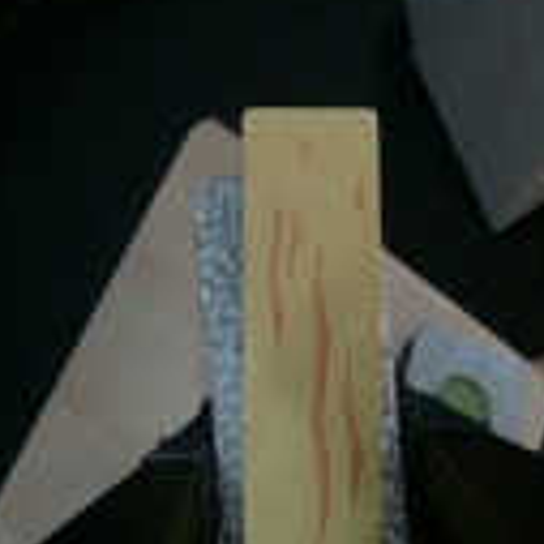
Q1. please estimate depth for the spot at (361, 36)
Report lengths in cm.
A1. Approximately 36.5cm.

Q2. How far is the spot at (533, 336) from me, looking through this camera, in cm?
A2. Approximately 33.5cm.

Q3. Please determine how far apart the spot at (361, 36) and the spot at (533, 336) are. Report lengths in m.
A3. Approximately 0.149m.

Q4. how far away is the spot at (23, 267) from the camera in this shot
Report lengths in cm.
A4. Approximately 33.4cm.

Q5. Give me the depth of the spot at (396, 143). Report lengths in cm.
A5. Approximately 35.3cm.

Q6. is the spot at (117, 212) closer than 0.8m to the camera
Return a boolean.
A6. True

